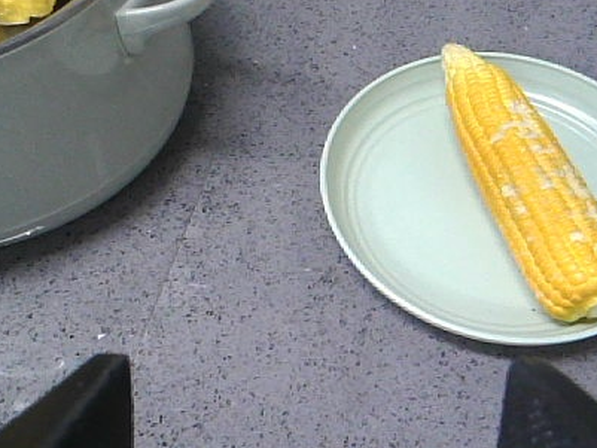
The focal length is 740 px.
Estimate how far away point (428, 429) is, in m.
0.34
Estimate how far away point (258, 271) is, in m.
0.39
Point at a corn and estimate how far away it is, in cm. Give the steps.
Pixel: (573, 259)
Edge pixels: (488, 203), (565, 155)
Size in the image = √((565 - 488)² + (203 - 155)²) = 91 px
True size ≈ 4.5 cm
Distance from the camera = focal length · true size / size in the image = 740 · 4.5 / 91 = 36.6 cm
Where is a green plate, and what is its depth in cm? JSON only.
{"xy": [408, 218], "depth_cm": 40.4}
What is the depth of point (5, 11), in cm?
40.2
